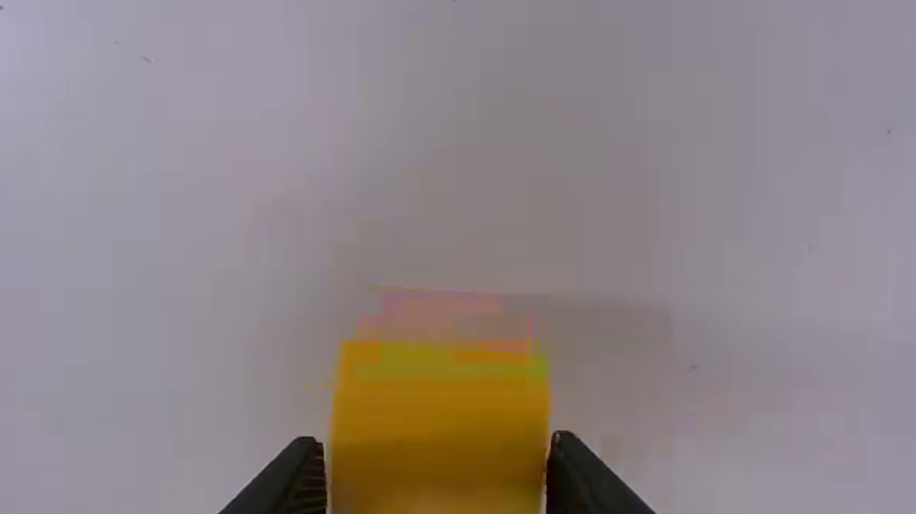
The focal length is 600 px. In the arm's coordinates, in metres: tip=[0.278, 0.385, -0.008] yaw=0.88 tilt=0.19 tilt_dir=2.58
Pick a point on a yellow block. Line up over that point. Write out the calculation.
Yellow block: at (442, 417)
Spot straight below the gripper: (435, 467)
Error right in the image: about 0.001 m
Error up in the image: about 0.010 m
Image right, in the arm's axes = (cos(yaw), sin(yaw)) = (cos(0.88), sin(0.88)) = (0.637, 0.771)
Image up, in the arm's axes = (-sin(yaw), cos(yaw)) = (-0.771, 0.637)
Move = error right * image right + error up * image up = 0.001 * (0.637, 0.771) + 0.010 * (-0.771, 0.637) = (-0.007, 0.007) m
Goal = tip + move = (0.278, 0.385) + (-0.007, 0.007) = (0.271, 0.392) m
Distance to move = sqrt((-0.007)^2 + 0.007^2) = 0.010 m
Already lined up (within 0.02 m)? 0.010 < 0.02, so yes
